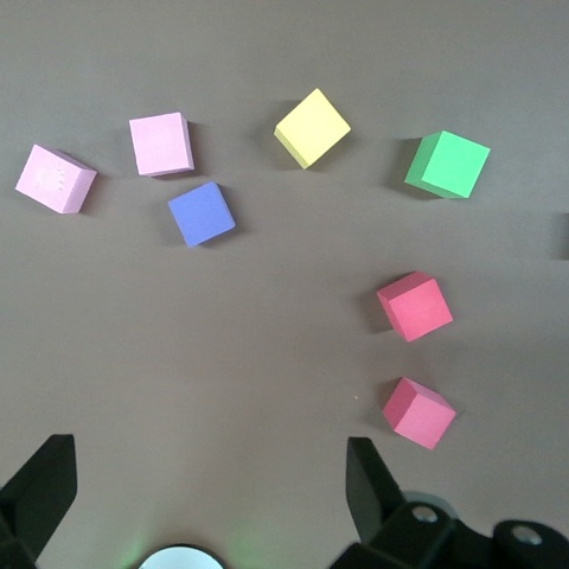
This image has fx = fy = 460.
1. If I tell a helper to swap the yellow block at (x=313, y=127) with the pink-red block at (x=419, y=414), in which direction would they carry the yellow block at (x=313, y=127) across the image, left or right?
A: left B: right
B: right
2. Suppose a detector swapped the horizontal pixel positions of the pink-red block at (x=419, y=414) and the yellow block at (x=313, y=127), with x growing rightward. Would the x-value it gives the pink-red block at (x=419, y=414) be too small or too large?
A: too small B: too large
A: too small
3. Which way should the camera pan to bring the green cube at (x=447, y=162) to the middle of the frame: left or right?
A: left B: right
B: right
